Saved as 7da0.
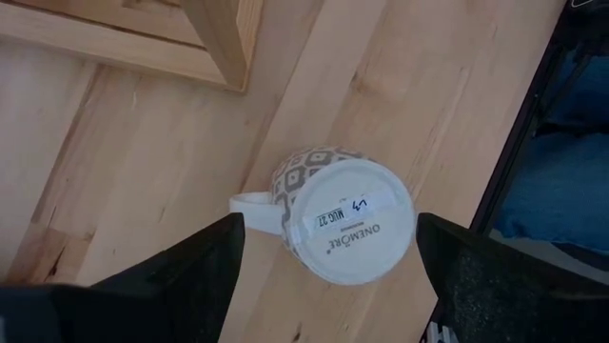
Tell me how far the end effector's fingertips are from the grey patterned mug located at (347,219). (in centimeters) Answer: 4.9 cm
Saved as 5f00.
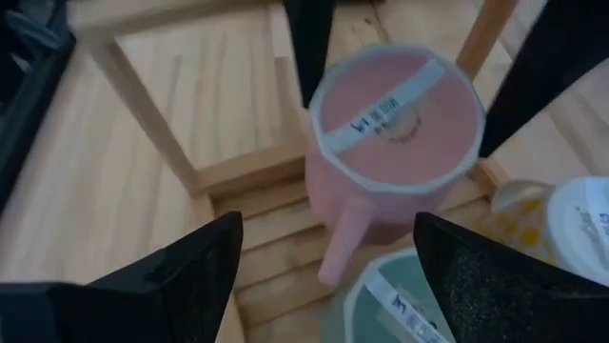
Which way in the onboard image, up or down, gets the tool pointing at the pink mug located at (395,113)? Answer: Up
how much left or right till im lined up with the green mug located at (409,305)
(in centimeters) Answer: Right: 3.3 cm
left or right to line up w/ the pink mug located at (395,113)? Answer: Right
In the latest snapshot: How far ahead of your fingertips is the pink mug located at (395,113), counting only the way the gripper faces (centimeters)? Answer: 3.6 cm
